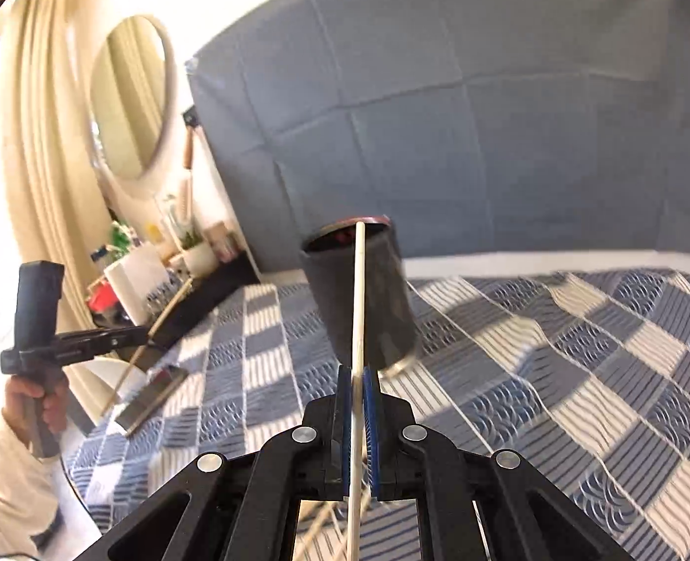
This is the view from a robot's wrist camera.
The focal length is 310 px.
Work out how far the point at [122, 487] is from the point at [202, 366]. (Unit: mm) Just the number.
=> 253
Estimate depth: the point at [202, 366]. (Unit: mm) Just the number.
=> 461
Depth estimate for the point at [294, 62], please. (Unit: mm) Just the number.
=> 461
Which is the closer of the two, the point at [594, 163] or the point at [122, 487]?
=> point at [122, 487]
distance from camera to the point at [521, 175]? (Unit: mm) Just the number.
=> 411
When you look at this photo, can you tell me which of the two, the point at [491, 438] or the point at [175, 88], is positioned farther away from the camera that took it?
=> point at [175, 88]
Determine the distance from the point at [521, 175] to the point at [294, 62]. (Unit: mm) Just the number.
=> 451
